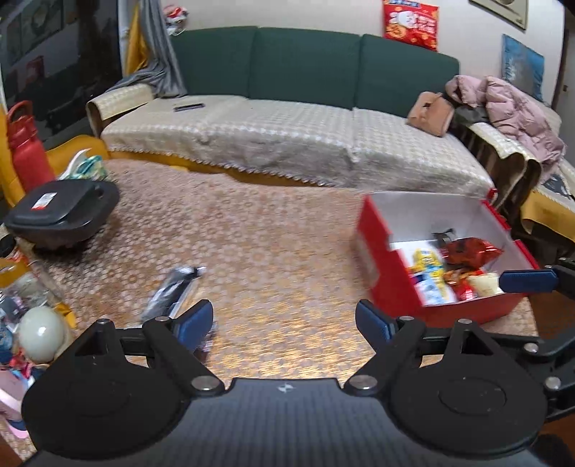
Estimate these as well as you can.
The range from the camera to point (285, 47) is 129 centimeters.
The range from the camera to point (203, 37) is 130 centimeters.
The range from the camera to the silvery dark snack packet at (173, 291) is 36 centimeters.
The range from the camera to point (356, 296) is 39 centimeters.
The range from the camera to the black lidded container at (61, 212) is 35 centimeters.
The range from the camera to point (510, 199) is 104 centimeters.
